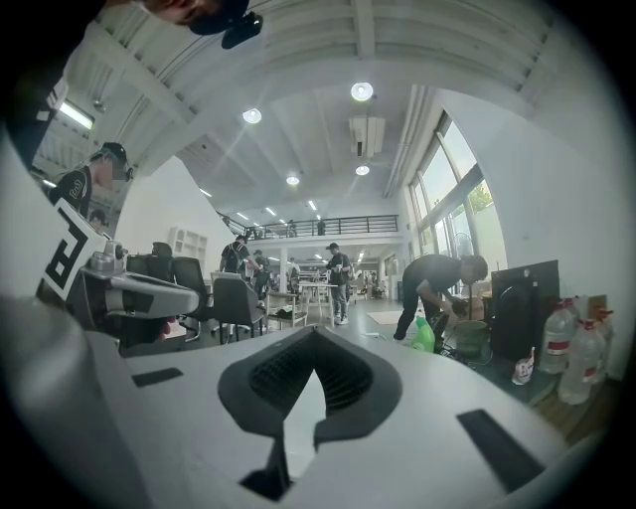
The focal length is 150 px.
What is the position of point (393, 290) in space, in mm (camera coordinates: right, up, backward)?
(3011, -1492, -5618)

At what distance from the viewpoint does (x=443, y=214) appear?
3068 millimetres

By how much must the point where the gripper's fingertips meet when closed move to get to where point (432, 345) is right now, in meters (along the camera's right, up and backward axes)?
(0.317, -0.196, -0.205)

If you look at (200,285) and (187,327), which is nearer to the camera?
(200,285)

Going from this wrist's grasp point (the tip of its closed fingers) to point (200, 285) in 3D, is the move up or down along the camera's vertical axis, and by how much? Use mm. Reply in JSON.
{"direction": "down", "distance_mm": 246}

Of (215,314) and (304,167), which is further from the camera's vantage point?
(304,167)

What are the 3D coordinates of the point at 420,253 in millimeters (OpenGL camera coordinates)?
(3403, 29, -4436)

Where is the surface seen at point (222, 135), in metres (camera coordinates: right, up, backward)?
(-3.322, 4.080, -3.851)

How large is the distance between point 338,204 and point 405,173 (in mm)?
3107

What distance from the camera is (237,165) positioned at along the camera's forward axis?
5295 mm

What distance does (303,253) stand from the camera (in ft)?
22.439

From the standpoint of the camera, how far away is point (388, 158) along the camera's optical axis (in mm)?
4639

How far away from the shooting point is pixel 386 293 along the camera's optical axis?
6342mm

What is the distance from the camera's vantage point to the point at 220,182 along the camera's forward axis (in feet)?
19.817

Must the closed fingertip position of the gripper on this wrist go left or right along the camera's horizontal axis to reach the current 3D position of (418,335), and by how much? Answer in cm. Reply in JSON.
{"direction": "right", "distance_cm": 29.1}

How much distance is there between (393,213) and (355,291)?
3.868 m

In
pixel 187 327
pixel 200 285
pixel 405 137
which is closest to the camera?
pixel 200 285

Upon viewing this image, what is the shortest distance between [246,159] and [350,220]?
16.273 ft

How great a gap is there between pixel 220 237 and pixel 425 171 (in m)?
6.568

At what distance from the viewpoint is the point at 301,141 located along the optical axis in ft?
14.872

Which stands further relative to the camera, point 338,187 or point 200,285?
point 338,187

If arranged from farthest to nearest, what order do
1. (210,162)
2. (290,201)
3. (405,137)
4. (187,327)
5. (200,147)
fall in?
(290,201) > (210,162) > (200,147) > (405,137) > (187,327)

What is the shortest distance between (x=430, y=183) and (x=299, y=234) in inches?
216.31

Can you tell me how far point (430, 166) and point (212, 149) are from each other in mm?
7408

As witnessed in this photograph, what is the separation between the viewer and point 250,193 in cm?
690.6

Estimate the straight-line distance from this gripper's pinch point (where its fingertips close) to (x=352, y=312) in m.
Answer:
3.954

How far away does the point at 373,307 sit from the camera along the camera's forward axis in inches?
165.84
